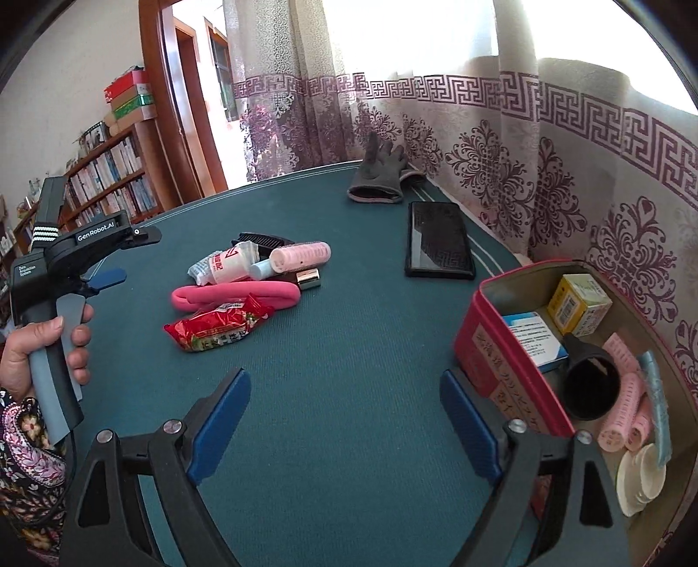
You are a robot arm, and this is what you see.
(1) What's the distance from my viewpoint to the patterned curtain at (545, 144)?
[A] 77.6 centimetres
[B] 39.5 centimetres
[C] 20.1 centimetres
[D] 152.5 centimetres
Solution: [C] 20.1 centimetres
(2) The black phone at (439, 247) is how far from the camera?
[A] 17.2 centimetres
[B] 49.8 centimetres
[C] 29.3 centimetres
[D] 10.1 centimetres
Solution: [C] 29.3 centimetres
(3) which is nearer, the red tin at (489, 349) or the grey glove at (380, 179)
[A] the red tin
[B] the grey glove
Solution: [A] the red tin
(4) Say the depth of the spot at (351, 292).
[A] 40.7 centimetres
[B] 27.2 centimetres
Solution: [B] 27.2 centimetres
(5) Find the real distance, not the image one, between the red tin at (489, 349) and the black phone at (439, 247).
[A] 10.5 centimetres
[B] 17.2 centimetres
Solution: [B] 17.2 centimetres
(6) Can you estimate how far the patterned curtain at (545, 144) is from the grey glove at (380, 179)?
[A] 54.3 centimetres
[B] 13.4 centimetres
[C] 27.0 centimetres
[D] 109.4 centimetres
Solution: [C] 27.0 centimetres
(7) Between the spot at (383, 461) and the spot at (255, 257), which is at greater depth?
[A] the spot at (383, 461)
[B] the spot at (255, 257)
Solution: [B] the spot at (255, 257)
